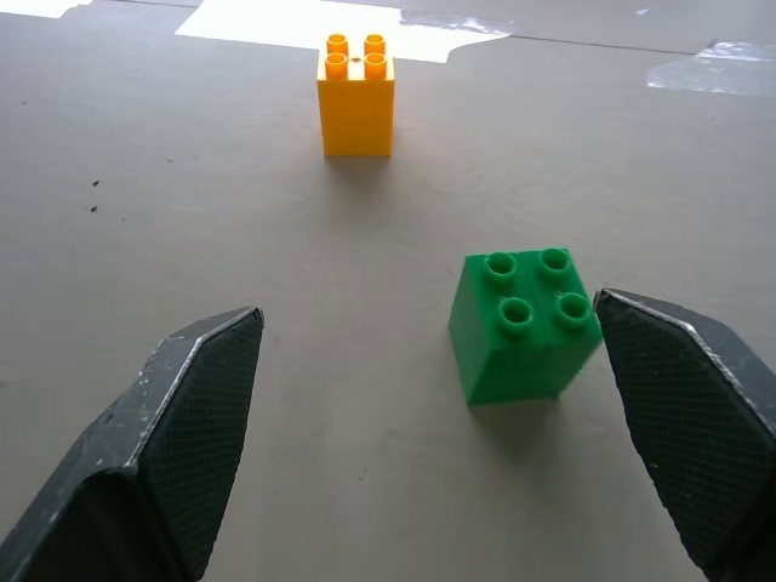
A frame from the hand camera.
Query: Suppose the green cube at <524, 321> and the small yellow-orange block at <357, 81> were aligned directly in front of the lens, one behind the other. Which would hide the other, the green cube at <524, 321> or the small yellow-orange block at <357, 81>?
Result: the green cube
Query: A person facing toward the camera: which side of the green cube at <524, 321> is the small yellow-orange block at <357, 81> on for them, left or right?
Result: right
Query: If you scanned the image starting at its right edge, which would you reach last, the small yellow-orange block at <357, 81> or the green cube at <524, 321>?
Result: the small yellow-orange block
Query: A scanner reads this picture one horizontal line at a time, beginning with the top line. Which of the small yellow-orange block at <357, 81> or the green cube at <524, 321> does it reach first?
Result: the small yellow-orange block
